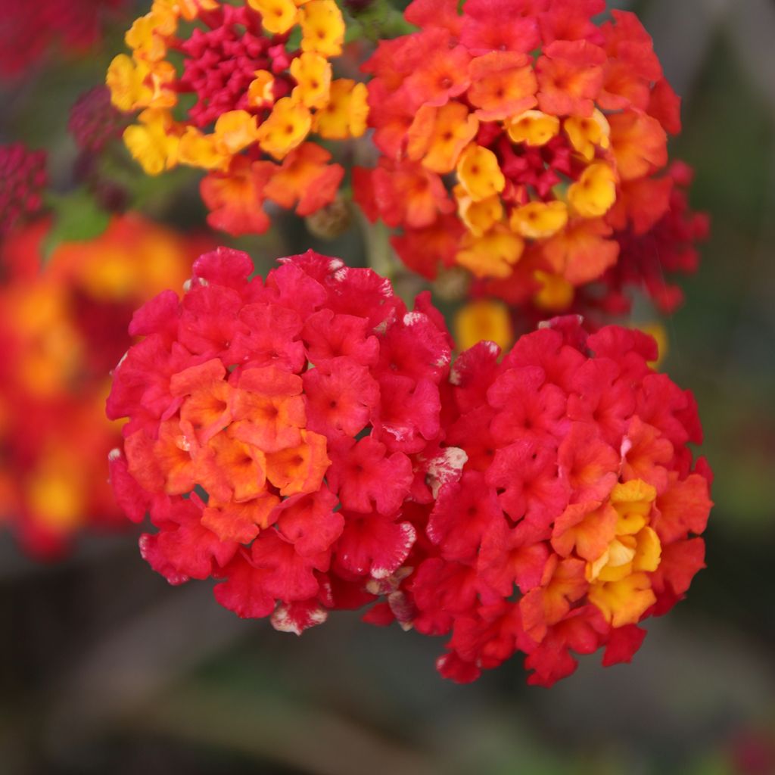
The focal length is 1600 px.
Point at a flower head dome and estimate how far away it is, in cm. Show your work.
Location: (278, 431)
Endpoints: (256, 614), (306, 254)
Apparent span = √((306 - 256)² + (614 - 254)²) = 363 px
Real span ≈ 3.5 cm
Distance = focal length · real span / apparent span = 1600 · 3.5 / 363 = 15.4 cm
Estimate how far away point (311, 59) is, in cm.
16.5
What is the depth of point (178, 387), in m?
0.15
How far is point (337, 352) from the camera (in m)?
0.16
